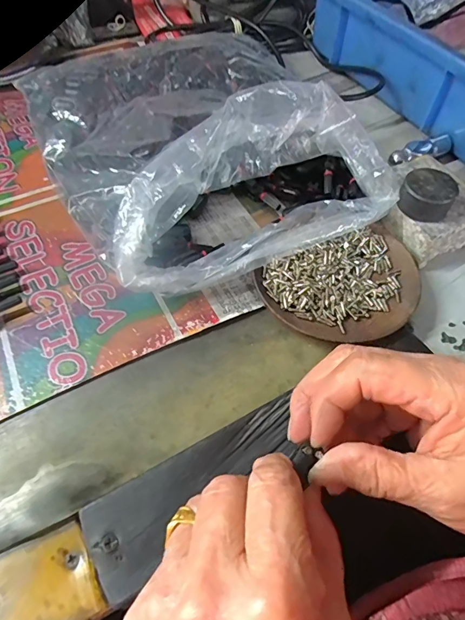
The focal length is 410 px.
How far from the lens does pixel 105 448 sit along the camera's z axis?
0.231 metres

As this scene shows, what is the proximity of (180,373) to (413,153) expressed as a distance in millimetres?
291

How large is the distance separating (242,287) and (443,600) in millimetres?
251

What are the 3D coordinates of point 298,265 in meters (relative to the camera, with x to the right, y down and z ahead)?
(0.047, -0.031, 0.289)

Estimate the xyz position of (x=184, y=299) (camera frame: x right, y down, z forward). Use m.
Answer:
(-0.034, -0.008, 0.290)

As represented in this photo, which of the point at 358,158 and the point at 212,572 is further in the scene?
the point at 358,158

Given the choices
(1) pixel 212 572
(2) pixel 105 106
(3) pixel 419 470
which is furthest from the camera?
(2) pixel 105 106

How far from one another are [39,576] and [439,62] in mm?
467

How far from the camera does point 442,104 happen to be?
0.379 meters

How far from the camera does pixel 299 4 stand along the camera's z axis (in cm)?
49.4

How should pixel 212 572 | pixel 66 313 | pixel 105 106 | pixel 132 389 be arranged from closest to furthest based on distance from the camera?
pixel 212 572, pixel 132 389, pixel 66 313, pixel 105 106

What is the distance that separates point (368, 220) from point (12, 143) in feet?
1.104

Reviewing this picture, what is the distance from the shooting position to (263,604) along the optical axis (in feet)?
0.370

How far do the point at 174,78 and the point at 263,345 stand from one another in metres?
0.283

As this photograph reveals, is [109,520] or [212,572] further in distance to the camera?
[109,520]

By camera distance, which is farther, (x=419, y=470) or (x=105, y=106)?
(x=105, y=106)

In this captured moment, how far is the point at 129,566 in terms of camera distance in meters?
0.194

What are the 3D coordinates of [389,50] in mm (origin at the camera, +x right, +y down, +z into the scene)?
(154, -255, 400)

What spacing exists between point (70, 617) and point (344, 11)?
1.781ft

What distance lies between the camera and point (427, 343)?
281 millimetres

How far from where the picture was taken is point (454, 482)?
0.527ft

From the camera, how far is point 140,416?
245 millimetres

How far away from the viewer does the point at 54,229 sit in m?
0.327
